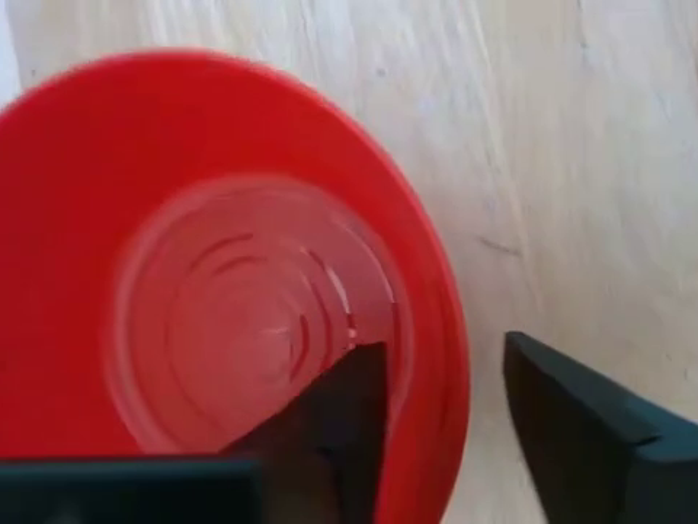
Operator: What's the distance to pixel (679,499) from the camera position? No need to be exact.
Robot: Somewhere near 4 cm.
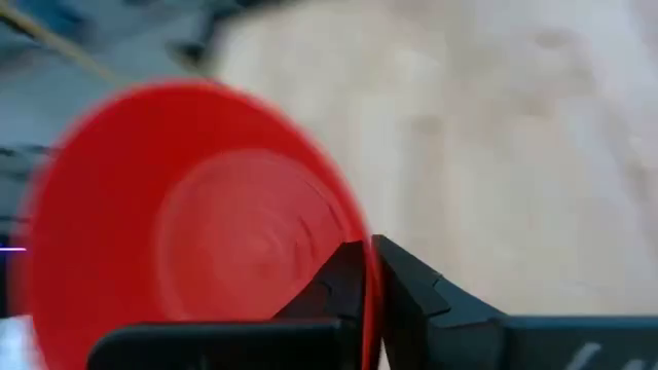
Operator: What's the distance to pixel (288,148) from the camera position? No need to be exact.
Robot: Somewhere near 12 cm.
